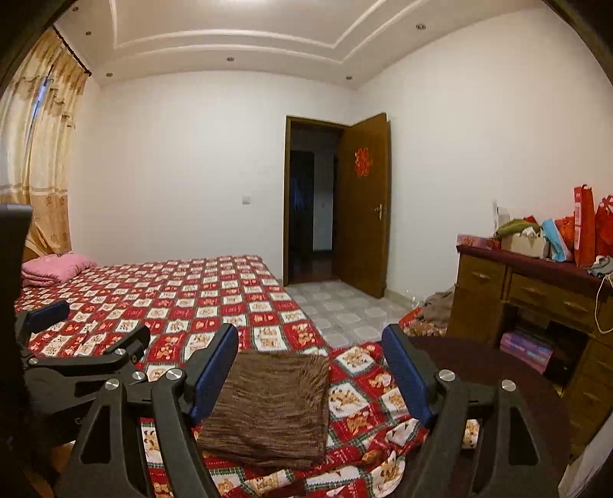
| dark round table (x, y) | <471, 367> |
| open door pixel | <363, 202> |
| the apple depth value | Apple not found. |
